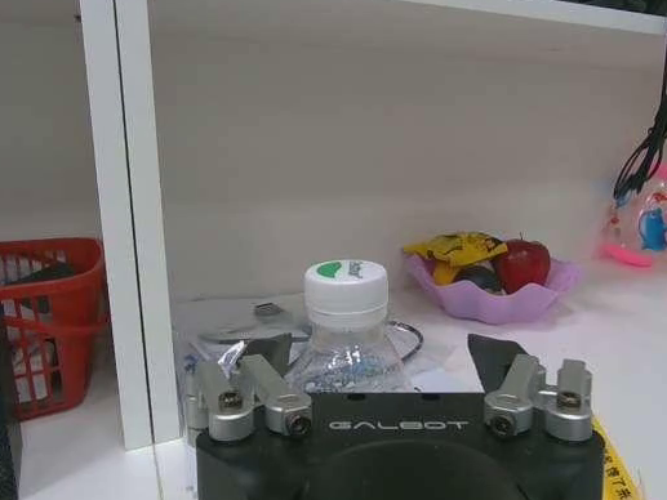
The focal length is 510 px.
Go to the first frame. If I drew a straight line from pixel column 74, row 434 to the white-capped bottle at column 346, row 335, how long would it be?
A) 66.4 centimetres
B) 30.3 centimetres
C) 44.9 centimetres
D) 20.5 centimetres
B
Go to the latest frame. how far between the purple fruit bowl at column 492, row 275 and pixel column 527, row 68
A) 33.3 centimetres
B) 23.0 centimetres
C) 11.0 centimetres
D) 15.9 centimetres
A
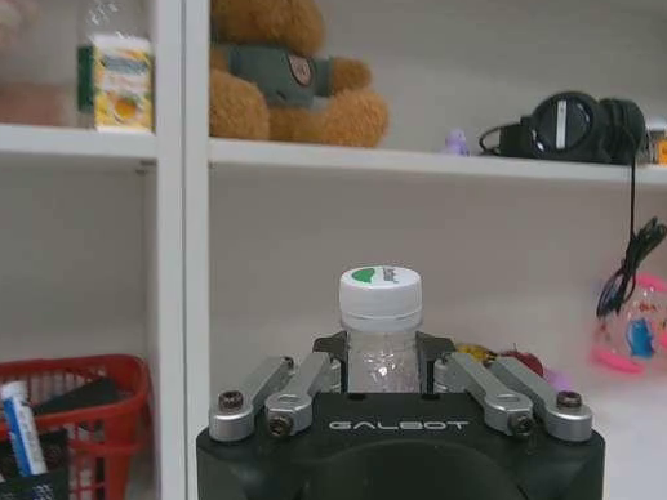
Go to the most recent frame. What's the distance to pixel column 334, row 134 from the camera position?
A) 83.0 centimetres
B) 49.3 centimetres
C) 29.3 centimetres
B
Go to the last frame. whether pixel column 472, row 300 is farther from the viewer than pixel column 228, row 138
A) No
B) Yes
B
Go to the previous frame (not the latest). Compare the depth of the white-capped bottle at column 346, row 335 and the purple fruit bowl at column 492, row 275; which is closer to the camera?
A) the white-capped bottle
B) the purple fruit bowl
A
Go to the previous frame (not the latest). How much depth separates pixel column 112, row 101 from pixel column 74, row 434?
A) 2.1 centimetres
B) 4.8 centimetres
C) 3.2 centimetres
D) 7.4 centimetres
D
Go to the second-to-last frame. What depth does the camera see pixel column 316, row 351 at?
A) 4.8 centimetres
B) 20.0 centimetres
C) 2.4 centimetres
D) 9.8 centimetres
B
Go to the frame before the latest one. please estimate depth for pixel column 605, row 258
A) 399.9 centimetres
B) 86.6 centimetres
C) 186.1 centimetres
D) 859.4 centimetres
B
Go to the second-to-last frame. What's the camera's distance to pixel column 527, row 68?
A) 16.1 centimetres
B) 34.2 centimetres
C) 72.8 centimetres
C
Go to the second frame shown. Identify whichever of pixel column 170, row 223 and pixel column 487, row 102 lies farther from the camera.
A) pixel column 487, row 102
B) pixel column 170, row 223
A
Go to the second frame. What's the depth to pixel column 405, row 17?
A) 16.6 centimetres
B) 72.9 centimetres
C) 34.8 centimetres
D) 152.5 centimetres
B
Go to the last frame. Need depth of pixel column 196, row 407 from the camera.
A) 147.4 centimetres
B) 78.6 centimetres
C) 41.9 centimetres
C
